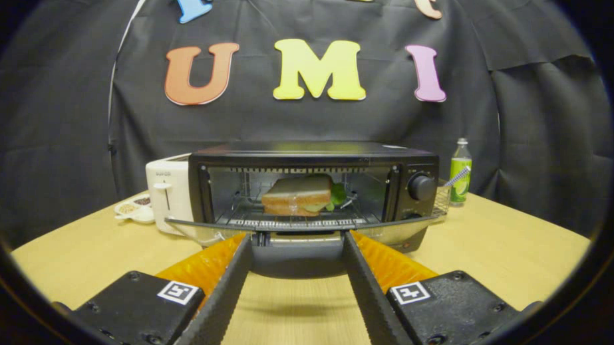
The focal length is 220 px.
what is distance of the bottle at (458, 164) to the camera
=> 0.480 m
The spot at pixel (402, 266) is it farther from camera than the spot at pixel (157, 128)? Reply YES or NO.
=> NO
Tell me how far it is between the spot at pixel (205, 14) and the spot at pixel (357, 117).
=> 0.903 m
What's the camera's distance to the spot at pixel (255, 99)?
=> 0.738 m
